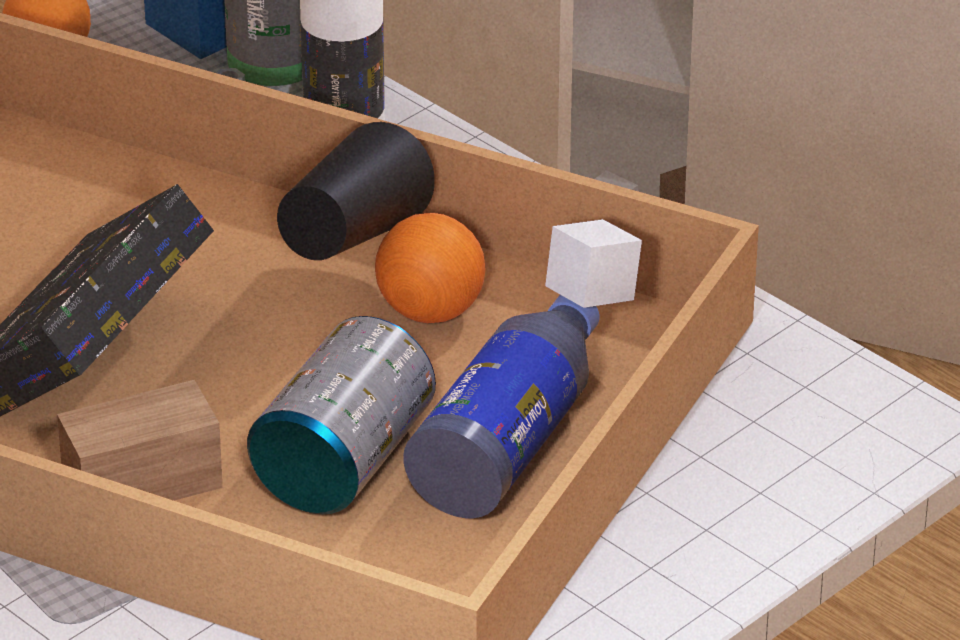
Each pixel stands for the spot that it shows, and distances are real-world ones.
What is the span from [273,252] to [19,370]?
0.791 ft

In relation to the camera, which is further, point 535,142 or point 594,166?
point 594,166

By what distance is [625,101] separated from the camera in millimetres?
4017

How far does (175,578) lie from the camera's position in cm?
218.1

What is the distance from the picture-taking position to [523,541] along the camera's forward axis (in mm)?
2130

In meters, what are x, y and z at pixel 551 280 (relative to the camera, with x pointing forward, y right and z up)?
(2.353, 0.044, 0.024)

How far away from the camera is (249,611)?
216.8 centimetres

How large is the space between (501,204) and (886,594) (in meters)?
1.087

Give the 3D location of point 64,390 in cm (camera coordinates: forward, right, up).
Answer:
(235.3, -25.6, -4.4)

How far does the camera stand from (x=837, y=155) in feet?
11.795

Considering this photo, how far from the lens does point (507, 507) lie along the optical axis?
7.431ft

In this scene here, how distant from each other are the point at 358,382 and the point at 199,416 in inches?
3.81

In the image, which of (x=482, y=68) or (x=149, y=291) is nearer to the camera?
(x=149, y=291)

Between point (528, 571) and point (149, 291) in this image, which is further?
point (149, 291)

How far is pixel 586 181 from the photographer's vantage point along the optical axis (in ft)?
7.897

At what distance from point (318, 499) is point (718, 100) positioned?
4.721 feet

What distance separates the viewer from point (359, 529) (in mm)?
2249
